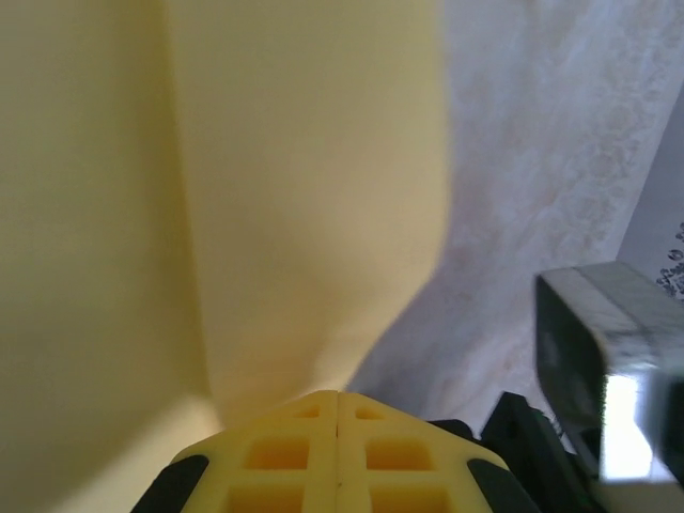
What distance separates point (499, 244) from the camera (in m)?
0.197

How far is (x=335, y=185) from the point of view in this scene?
0.105 meters

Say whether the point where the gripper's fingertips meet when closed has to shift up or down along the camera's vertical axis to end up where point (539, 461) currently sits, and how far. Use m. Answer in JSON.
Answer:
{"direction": "down", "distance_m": 0.021}

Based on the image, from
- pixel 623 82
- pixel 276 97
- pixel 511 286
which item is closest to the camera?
pixel 276 97

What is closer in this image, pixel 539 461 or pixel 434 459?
pixel 434 459

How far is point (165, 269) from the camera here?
8.0cm

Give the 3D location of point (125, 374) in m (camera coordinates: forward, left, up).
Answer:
(0.081, 0.041, -0.022)

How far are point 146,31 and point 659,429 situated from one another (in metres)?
0.112

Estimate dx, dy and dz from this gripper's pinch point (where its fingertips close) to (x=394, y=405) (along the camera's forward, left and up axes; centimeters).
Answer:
(8.0, -2.4, -2.6)

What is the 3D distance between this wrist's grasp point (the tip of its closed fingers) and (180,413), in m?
0.036

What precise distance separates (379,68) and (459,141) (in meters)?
0.049

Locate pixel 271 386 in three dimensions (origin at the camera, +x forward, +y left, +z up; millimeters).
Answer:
(113, 17, -34)

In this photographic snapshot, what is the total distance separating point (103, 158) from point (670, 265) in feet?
2.031

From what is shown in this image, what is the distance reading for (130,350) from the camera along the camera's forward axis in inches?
3.15

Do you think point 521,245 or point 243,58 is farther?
point 521,245

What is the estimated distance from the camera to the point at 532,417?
129 millimetres

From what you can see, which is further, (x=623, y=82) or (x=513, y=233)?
(x=623, y=82)

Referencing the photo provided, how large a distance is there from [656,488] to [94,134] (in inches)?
4.81

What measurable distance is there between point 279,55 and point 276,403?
0.288ft

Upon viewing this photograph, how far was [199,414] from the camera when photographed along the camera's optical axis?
9.8 centimetres

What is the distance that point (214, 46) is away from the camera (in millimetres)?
72

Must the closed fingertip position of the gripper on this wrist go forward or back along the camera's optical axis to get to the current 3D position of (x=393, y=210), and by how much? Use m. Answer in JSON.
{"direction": "forward", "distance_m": 0.033}

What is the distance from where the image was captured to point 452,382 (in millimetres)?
213

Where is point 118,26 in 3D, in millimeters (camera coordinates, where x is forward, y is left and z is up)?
(61, 32, 34)

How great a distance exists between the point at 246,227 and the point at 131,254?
0.024m

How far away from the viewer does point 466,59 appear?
0.128 meters

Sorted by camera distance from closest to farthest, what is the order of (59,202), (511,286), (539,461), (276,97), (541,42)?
(59,202) → (276,97) → (539,461) → (541,42) → (511,286)
